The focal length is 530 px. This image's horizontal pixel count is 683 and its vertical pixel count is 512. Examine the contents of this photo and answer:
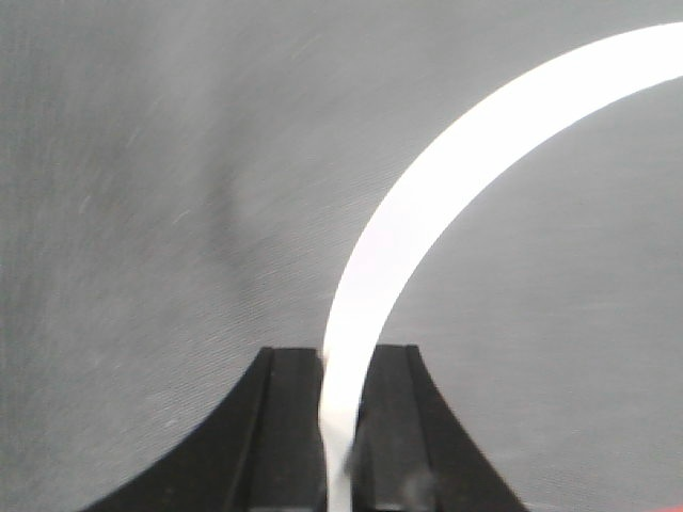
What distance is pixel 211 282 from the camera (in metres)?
0.26

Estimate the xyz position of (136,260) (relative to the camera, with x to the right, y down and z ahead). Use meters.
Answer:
(-0.092, 0.013, 0.249)

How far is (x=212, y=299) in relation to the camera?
0.835 ft

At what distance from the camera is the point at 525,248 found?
0.28 meters

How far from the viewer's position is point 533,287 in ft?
0.93

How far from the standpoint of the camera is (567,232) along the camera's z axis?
28.8 cm

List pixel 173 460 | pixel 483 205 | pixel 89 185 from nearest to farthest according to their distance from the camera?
pixel 173 460 → pixel 89 185 → pixel 483 205

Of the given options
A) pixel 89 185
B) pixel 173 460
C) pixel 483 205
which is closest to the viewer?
pixel 173 460

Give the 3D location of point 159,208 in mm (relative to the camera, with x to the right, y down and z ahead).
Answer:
(-81, -12, 251)

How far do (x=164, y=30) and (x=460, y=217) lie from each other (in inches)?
6.81

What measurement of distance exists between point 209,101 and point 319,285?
105 mm

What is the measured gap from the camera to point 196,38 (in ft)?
0.83

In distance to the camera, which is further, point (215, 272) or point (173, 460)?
point (215, 272)

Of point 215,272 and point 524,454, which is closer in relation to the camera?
point 215,272

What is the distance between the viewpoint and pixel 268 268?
260 millimetres

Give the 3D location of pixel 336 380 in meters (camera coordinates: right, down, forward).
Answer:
(0.001, 0.027, 0.096)

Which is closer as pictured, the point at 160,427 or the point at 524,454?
the point at 160,427

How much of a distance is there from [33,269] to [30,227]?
0.02 m

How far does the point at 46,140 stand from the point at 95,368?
4.23 inches

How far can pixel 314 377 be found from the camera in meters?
0.10

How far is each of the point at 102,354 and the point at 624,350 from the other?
0.892ft

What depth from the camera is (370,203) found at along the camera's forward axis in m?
0.27

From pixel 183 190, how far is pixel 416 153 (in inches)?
4.70
